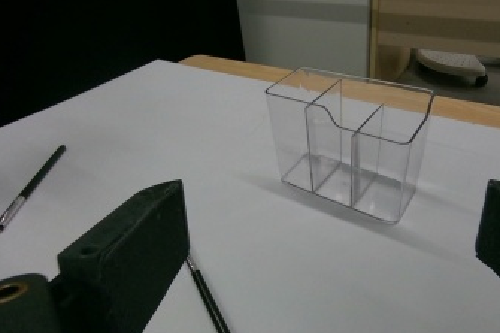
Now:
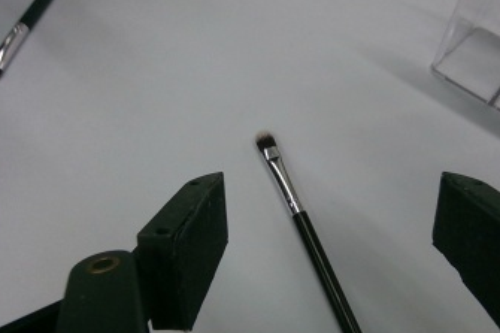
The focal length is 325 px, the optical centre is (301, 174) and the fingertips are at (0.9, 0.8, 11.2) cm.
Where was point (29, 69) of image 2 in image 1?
[23, 223]
